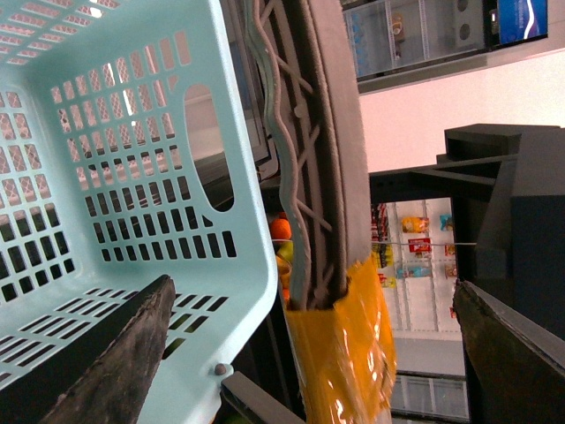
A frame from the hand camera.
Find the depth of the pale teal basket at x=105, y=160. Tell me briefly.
Looking through the camera, the pale teal basket at x=105, y=160 is about 32.4 centimeters away.
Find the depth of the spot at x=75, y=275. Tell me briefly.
Looking through the camera, the spot at x=75, y=275 is about 34.0 centimeters away.
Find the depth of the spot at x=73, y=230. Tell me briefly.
Looking through the camera, the spot at x=73, y=230 is about 34.0 centimeters away.
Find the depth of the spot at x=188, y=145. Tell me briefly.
Looking through the camera, the spot at x=188, y=145 is about 30.1 centimeters away.
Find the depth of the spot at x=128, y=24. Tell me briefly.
Looking through the camera, the spot at x=128, y=24 is about 27.2 centimeters away.
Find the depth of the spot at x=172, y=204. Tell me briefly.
Looking through the camera, the spot at x=172, y=204 is about 31.8 centimeters away.
